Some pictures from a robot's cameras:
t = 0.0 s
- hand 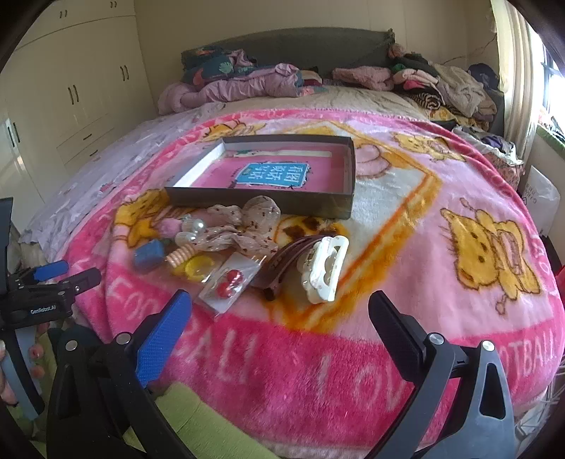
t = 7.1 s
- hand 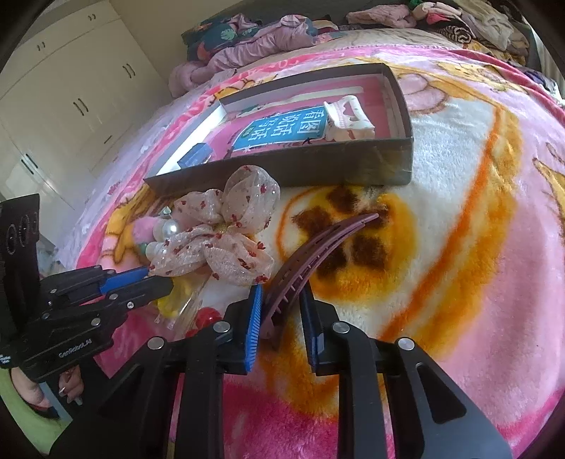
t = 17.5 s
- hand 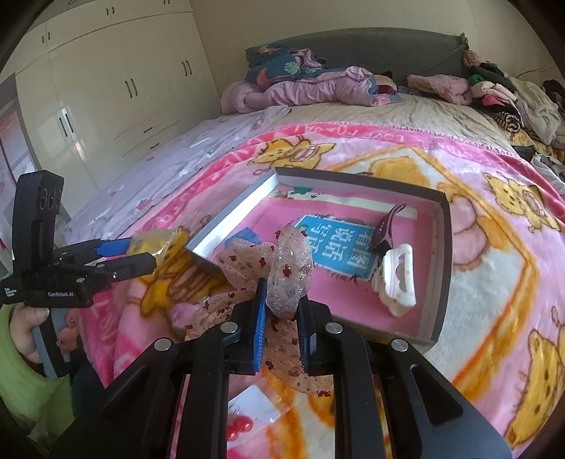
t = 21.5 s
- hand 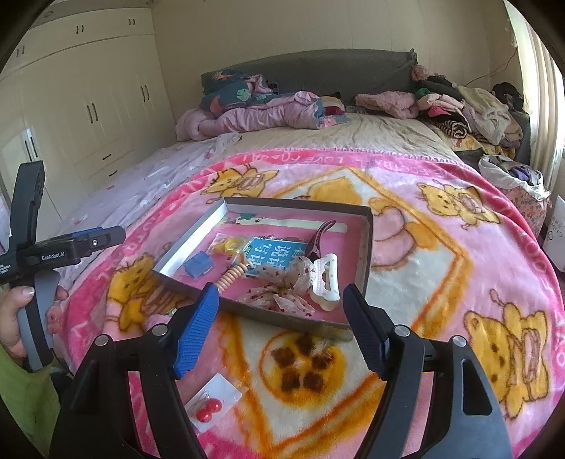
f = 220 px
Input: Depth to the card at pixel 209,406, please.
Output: 15.8 centimetres
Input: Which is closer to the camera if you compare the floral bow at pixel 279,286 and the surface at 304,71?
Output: The floral bow at pixel 279,286
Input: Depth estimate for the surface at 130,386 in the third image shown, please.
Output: 4.2 centimetres
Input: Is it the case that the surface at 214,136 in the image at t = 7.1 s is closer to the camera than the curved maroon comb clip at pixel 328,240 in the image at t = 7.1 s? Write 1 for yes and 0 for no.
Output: 0
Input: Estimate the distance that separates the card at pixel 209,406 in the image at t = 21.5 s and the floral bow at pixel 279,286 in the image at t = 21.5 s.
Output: 17.0 centimetres
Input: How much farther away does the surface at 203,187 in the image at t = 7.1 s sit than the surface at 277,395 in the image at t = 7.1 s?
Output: 11.7 centimetres
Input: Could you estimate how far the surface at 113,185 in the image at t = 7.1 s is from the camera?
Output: 49.0 centimetres
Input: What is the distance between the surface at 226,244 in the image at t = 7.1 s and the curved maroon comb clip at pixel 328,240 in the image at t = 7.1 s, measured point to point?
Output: 6.1 centimetres
